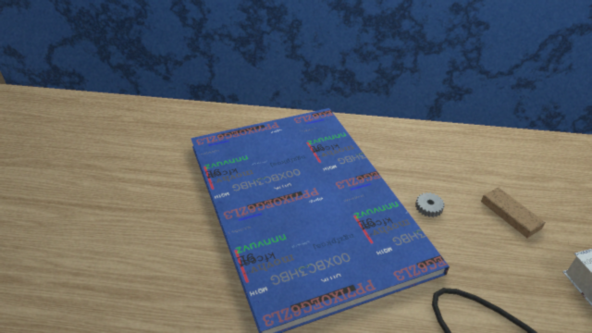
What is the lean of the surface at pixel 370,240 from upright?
90°
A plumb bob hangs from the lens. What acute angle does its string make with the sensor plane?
42°
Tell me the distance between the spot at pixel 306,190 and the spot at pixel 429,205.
12.1 centimeters
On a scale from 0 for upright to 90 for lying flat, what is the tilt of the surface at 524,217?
89°
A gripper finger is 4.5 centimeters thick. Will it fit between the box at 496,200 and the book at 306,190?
Yes
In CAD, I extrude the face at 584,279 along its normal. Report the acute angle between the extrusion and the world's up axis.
90°
